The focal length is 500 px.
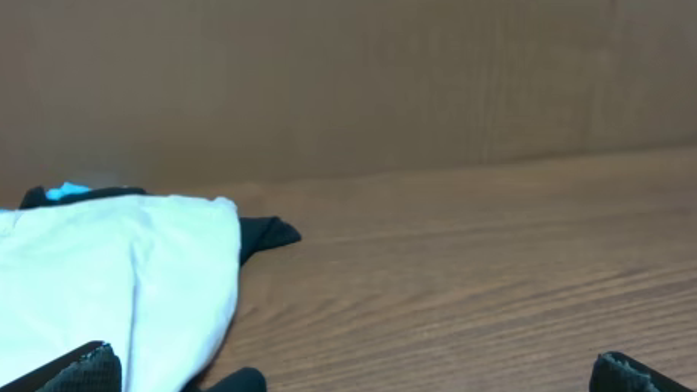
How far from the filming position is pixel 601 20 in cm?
57.6

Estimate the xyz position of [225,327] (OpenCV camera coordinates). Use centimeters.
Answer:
(-9.0, 9.7, 36.5)

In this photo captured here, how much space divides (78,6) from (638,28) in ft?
2.074

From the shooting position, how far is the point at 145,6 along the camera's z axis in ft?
1.686

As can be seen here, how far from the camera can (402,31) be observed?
1.818ft

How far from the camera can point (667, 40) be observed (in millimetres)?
598

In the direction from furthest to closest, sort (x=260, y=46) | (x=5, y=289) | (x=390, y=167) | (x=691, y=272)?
(x=390, y=167) → (x=260, y=46) → (x=691, y=272) → (x=5, y=289)

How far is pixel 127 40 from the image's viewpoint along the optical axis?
1.735ft

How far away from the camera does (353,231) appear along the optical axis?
506 millimetres

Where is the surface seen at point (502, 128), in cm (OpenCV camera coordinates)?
(19.8, -8.7, 62.9)

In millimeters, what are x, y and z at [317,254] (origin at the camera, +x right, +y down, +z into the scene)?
(-29, 56, 471)

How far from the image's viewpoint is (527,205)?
0.539 meters

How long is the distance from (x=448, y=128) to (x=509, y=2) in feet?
0.525

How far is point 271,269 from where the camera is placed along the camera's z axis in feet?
1.488

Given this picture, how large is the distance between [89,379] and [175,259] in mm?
347

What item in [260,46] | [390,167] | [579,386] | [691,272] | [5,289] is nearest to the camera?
[579,386]

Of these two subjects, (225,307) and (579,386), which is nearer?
(579,386)

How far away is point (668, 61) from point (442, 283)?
44.9 cm

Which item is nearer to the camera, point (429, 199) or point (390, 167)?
point (429, 199)

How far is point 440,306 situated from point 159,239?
0.249 m

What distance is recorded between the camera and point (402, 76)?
0.581 metres

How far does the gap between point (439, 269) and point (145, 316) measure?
0.243m

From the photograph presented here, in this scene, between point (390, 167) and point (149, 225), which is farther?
point (390, 167)
